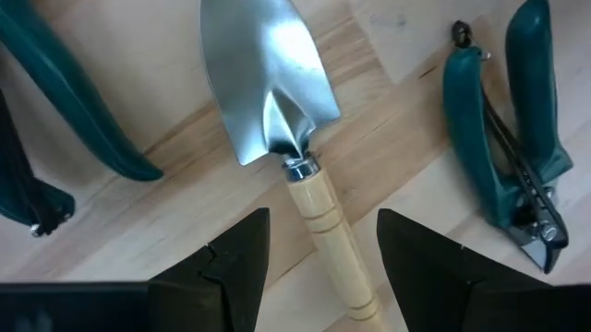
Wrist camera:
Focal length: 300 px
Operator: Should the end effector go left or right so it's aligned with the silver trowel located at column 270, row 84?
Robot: left
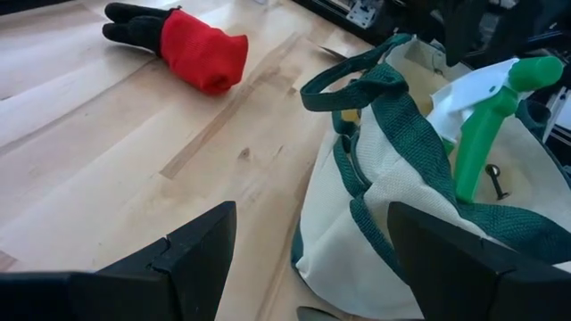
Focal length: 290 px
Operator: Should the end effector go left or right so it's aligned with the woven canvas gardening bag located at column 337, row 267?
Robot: right
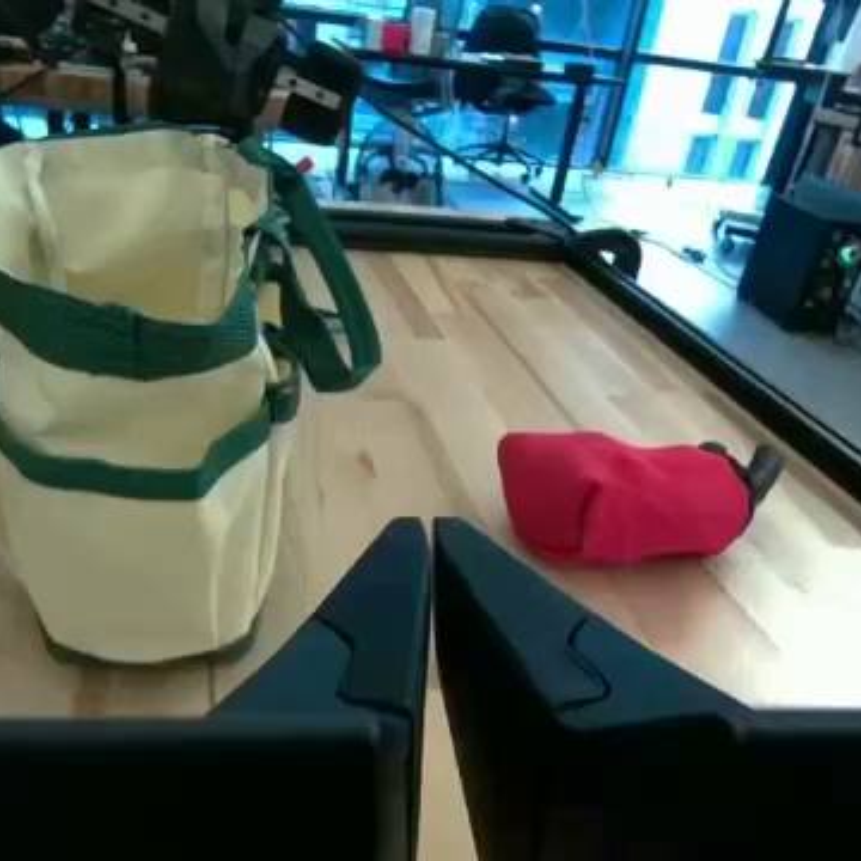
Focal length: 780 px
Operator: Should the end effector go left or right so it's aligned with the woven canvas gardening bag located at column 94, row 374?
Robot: left
